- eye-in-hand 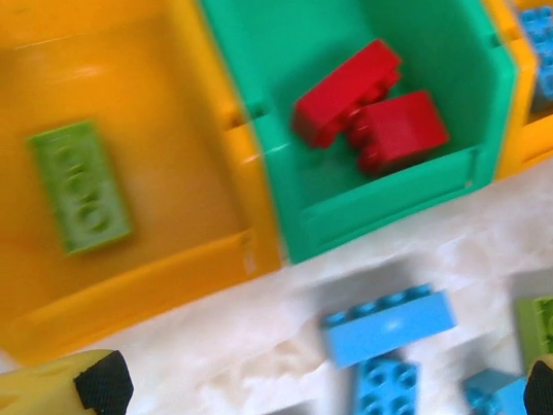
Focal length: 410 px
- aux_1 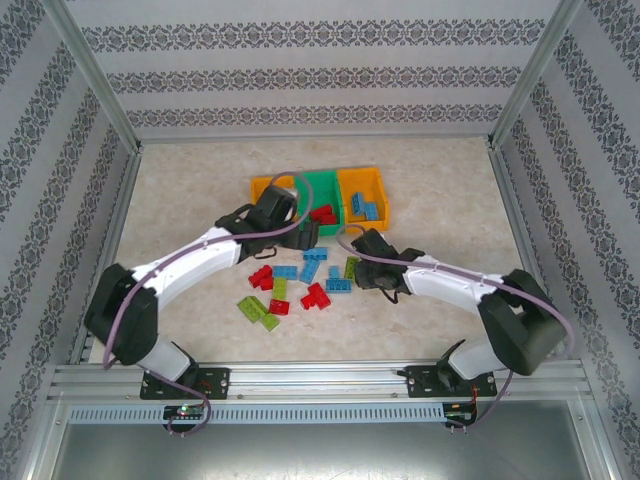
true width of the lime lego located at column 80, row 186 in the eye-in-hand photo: 0.033 meters
